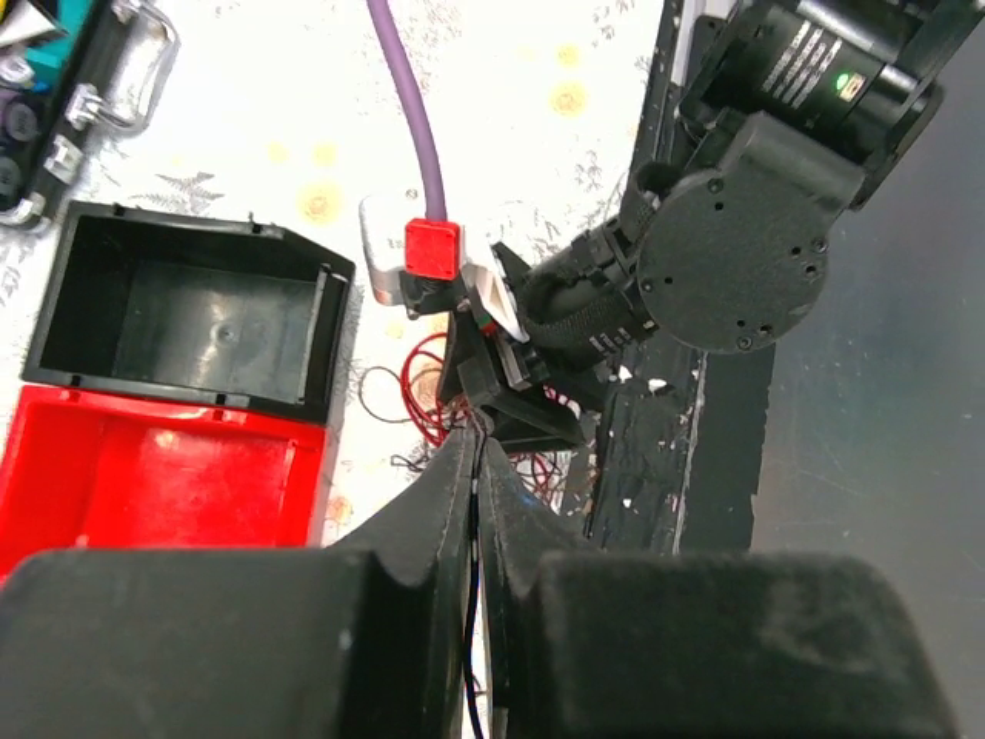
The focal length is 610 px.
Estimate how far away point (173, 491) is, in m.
0.43
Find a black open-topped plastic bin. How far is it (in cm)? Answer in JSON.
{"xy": [165, 307], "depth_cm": 45.1}
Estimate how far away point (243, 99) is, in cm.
48.6
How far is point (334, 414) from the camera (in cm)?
44.5
